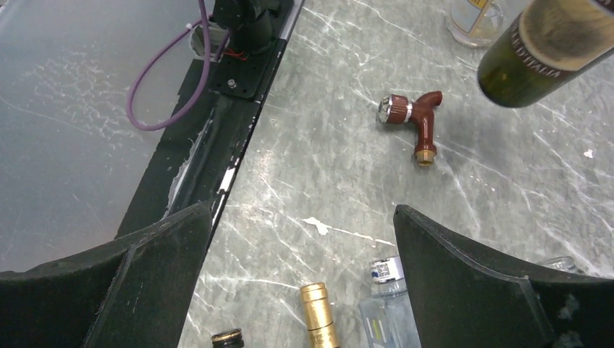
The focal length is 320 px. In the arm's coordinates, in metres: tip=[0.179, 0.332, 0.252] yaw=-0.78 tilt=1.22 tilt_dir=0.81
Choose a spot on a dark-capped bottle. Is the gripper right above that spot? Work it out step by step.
Dark-capped bottle: pixel (557, 40)
Spot straight below the gripper: (318, 258)
Gap right in the picture ≈ 0.188 m
Gap up in the picture ≈ 0.143 m
Picture right, in the arm's axes = (cos(yaw), sin(yaw)) = (cos(-0.78), sin(-0.78)) = (0.711, -0.703)
Picture up, in the arm's axes = (-sin(yaw), cos(yaw)) = (0.703, 0.711)
Move = gap right × picture right + gap up × picture up = 0.188 × (0.711, -0.703) + 0.143 × (0.703, 0.711) = (0.234, -0.030) m
Target = tip + move = (0.179, 0.332) + (0.234, -0.030) = (0.413, 0.302) m
Distance to move = √(0.234² + (-0.030)²) = 0.236 m
Lined up (within 0.02 m)? 0.236 ≥ 0.02, so no
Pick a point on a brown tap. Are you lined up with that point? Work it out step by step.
Brown tap: pixel (400, 112)
Spot straight below the gripper: (318, 258)
Gap right in the picture ≈ 0.105 m
Gap up in the picture ≈ 0.177 m
Picture right, in the arm's axes = (cos(yaw), sin(yaw)) = (cos(-0.78), sin(-0.78)) = (0.711, -0.703)
Picture up, in the arm's axes = (-sin(yaw), cos(yaw)) = (0.703, 0.711)
Move = gap right × picture right + gap up × picture up = 0.105 × (0.711, -0.703) + 0.177 × (0.703, 0.711) = (0.199, 0.052) m
Target = tip + move = (0.179, 0.332) + (0.199, 0.052) = (0.378, 0.384) m
Distance to move = √(0.199² + 0.052²) = 0.206 m
Lined up (within 0.02 m)? 0.206 ≥ 0.02, so no
